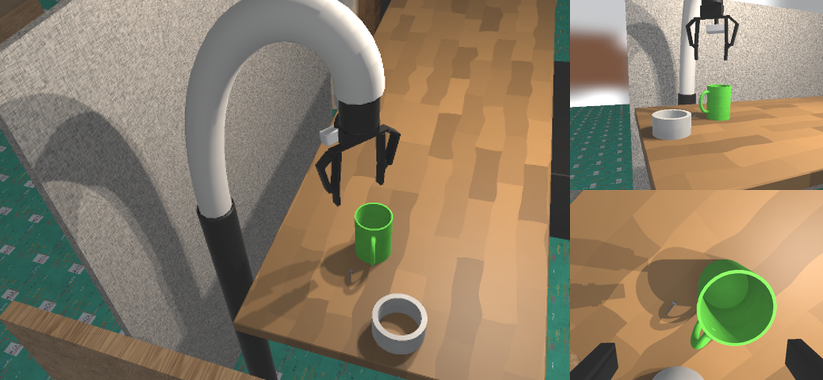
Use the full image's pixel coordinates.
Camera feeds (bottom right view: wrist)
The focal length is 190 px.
At what distance from the camera does point (643, 223) appear? -> Point (643, 223) sits about 26.1 cm away.
At what distance from the camera does the bolt at (671, 307) appear? -> The bolt at (671, 307) sits about 28.1 cm away.
At what distance from the camera does the mug at (732, 305) appear? -> The mug at (732, 305) sits about 27.9 cm away.
At what distance from the camera does point (661, 193) appear? -> Point (661, 193) sits about 25.3 cm away.
At what distance from the camera does point (705, 282) appear? -> Point (705, 282) sits about 18.6 cm away.
